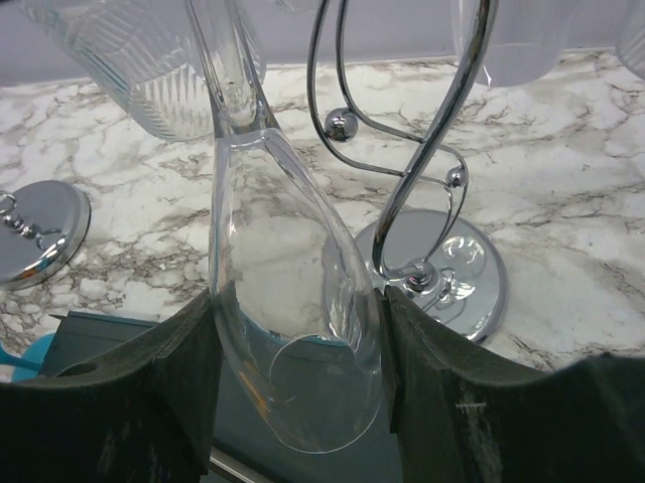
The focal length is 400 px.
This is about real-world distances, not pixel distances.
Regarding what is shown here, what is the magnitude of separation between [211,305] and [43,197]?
1.610ft

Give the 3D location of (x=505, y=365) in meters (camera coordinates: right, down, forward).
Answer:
(0.034, 0.023, 0.075)

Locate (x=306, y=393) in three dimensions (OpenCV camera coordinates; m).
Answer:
(-0.007, 0.053, 0.139)

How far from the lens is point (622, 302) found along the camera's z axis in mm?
318

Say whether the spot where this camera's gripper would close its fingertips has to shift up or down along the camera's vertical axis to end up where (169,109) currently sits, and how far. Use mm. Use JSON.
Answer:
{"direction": "up", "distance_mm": 73}

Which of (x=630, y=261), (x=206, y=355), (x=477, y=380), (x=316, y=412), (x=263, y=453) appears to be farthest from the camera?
(x=630, y=261)

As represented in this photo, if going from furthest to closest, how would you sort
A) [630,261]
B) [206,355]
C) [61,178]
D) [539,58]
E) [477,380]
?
1. [61,178]
2. [630,261]
3. [539,58]
4. [206,355]
5. [477,380]

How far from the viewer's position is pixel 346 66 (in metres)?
0.520

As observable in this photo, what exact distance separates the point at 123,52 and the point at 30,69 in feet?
2.341

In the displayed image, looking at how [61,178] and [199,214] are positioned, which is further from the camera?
[61,178]

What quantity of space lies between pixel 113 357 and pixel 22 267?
46.7cm

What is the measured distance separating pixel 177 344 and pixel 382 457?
219mm

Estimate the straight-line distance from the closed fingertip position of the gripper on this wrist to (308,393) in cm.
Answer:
3.5

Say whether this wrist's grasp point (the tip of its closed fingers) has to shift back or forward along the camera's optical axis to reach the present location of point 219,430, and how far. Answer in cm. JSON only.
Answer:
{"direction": "forward", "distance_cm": 14.0}

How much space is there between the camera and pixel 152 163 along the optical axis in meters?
0.507

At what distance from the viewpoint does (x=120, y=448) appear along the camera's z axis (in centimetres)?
6.4

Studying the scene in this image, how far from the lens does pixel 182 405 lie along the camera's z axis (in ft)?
0.294

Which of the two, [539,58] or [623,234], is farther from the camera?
[623,234]

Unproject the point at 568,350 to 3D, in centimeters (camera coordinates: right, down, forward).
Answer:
(19.2, 8.4, 30.9)

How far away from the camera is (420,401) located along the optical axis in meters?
0.086

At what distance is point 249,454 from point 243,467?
0.80 inches

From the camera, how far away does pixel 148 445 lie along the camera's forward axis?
0.241ft

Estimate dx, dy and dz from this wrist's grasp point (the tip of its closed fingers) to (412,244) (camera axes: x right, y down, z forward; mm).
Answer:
(85, -20, 209)

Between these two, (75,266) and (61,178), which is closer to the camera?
(75,266)

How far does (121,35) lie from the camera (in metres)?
0.129

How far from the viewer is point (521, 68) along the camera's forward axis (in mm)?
220
